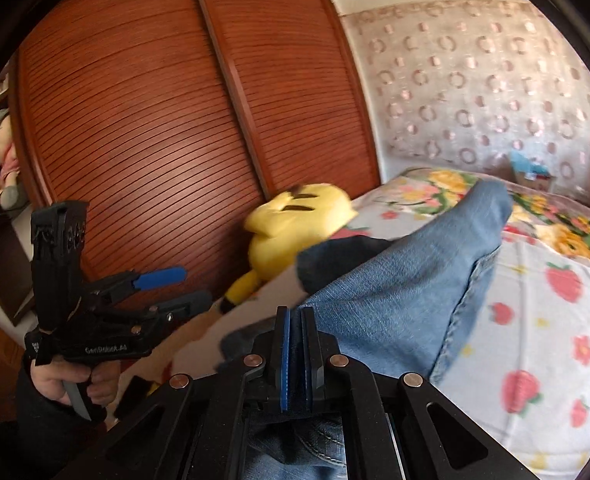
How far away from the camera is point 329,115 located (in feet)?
3.139

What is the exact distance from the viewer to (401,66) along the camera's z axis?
144.7cm

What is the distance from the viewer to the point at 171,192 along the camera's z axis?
0.641 metres

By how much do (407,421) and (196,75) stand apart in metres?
0.859

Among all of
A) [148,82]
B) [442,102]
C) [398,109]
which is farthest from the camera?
[398,109]

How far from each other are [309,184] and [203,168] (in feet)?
1.429

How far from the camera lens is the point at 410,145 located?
1.849 meters

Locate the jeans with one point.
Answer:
(405,283)

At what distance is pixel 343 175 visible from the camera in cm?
109.1

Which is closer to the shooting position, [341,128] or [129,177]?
[129,177]

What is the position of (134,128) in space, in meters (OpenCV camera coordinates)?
(-0.454, -0.328, 0.518)

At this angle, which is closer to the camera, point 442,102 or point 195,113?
point 195,113

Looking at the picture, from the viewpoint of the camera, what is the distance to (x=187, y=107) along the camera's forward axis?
0.603m

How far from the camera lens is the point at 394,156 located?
6.700 feet

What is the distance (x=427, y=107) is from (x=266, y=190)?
65.00 inches

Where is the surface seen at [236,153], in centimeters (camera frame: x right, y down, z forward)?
(-19.4, -29.1, 75.1)

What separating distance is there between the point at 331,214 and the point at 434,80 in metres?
1.634

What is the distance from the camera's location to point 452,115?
140.3 cm
